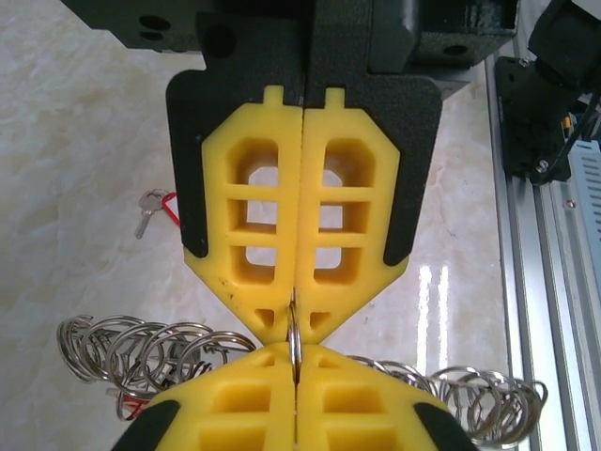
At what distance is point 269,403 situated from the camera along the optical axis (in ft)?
0.219

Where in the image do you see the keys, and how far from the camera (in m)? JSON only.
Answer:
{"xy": [150, 209], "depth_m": 0.375}

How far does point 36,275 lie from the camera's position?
0.337 meters

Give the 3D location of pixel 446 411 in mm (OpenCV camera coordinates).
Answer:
(26, 31, 62)

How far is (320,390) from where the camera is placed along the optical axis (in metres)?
0.070

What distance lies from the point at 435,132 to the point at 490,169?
400 millimetres

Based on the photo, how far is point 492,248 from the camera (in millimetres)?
370

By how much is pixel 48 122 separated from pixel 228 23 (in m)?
0.455

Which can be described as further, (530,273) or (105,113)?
(105,113)

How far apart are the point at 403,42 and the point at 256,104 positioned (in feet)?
0.095

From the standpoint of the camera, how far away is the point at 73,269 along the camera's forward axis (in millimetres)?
342

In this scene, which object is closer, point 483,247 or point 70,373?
point 70,373

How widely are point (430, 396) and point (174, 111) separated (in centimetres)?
7.2

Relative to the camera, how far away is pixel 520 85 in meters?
0.434

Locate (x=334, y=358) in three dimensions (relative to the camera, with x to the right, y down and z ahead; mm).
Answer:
(9, 29, 82)

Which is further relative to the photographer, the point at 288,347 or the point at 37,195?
the point at 37,195

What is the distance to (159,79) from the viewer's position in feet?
1.523

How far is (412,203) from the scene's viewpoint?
7.8cm
